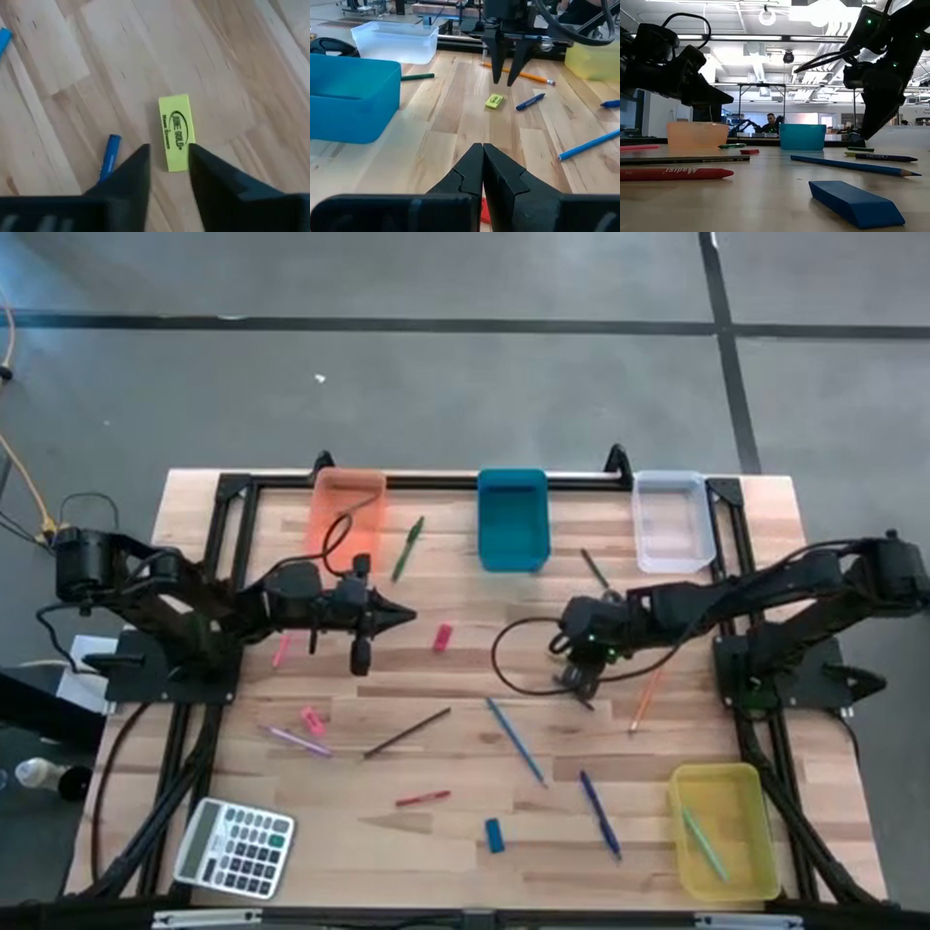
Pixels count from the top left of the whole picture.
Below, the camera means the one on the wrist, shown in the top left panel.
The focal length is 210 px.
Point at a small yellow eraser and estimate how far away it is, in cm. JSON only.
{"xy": [175, 131], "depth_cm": 13.6}
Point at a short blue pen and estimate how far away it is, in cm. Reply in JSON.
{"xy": [110, 151], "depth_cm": 14.2}
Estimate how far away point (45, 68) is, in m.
0.156
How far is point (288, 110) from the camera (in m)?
0.134
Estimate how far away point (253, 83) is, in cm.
13.8
